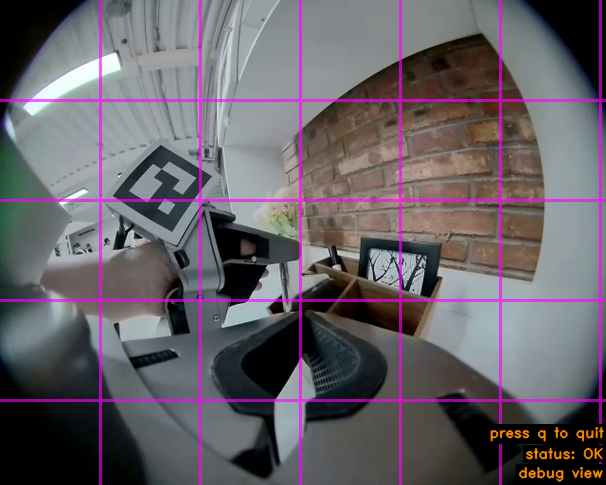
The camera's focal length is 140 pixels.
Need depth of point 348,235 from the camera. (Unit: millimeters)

467

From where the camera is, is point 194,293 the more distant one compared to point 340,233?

no

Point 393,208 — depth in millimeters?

324

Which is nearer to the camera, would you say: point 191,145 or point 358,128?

point 358,128

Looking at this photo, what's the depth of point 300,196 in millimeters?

644

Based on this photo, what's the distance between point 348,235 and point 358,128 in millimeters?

328

